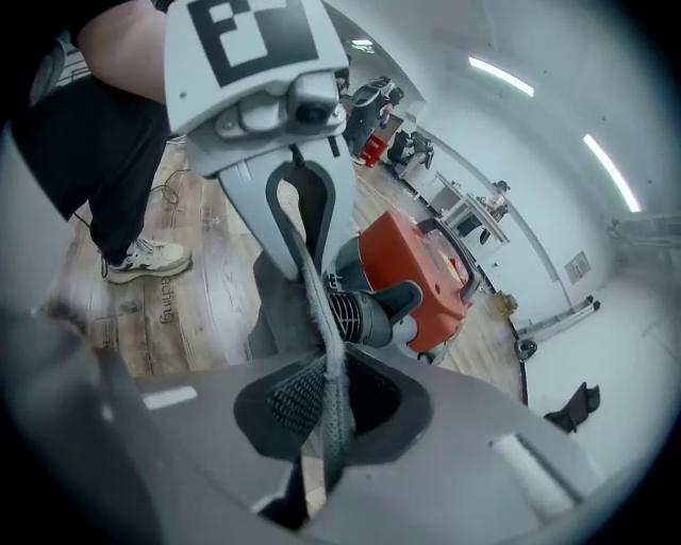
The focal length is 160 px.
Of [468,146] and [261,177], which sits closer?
[261,177]

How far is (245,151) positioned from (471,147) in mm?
4579

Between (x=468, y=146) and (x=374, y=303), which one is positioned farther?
(x=468, y=146)

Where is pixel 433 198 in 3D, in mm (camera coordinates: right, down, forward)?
(2281, -1635, 3521)

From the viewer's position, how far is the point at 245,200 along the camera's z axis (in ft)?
0.285

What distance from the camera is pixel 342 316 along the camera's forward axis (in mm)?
125

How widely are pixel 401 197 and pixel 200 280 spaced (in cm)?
277.0

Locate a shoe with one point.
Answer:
(148, 258)

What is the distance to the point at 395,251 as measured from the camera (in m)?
0.185

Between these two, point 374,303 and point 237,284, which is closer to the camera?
point 374,303

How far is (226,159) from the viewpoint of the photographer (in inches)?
3.09

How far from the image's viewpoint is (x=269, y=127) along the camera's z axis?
0.261ft

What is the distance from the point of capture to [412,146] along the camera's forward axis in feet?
10.869

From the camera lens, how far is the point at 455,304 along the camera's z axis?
0.545 ft

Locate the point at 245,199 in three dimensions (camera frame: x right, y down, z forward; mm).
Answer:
(-59, -40, 87)

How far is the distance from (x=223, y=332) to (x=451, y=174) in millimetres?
4573

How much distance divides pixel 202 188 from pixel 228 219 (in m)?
0.242

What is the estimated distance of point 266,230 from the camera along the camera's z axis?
95 millimetres
